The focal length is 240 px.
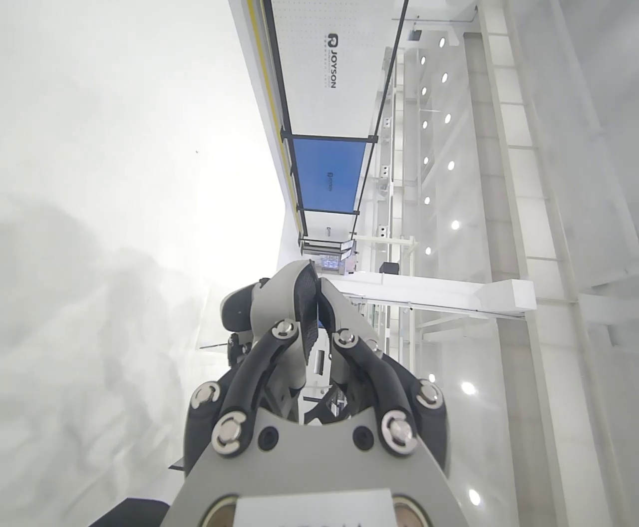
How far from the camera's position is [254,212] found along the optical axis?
1.532 ft

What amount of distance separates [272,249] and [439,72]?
26.640 feet

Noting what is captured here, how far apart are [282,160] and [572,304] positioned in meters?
4.648

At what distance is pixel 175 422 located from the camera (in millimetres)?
276

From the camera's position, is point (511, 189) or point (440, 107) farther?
point (440, 107)

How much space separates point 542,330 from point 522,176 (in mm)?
2607

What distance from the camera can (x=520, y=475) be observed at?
10.290 feet

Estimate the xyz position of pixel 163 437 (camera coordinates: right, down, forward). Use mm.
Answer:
(-180, 183, 256)

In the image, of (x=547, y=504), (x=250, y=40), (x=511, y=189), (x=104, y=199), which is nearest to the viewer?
(x=104, y=199)

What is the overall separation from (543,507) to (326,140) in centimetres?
548.5

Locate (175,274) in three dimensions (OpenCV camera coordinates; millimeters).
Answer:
(-164, -6, 256)

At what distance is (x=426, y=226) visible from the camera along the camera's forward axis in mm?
5722

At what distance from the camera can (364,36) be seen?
1.747 meters

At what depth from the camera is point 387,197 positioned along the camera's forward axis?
6114 mm

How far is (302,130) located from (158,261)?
2790 millimetres

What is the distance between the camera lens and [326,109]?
88.69 inches

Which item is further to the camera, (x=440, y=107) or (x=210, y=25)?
(x=440, y=107)

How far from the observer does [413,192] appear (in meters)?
6.108

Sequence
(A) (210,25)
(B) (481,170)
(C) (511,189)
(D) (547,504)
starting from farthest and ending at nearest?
(B) (481,170) > (C) (511,189) > (D) (547,504) > (A) (210,25)

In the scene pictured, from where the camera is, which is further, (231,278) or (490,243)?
(490,243)

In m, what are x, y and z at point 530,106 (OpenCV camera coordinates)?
(3.871, -3.171, 3.970)

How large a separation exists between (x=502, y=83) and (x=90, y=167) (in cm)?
660.1

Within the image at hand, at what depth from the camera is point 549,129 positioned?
366.2 cm
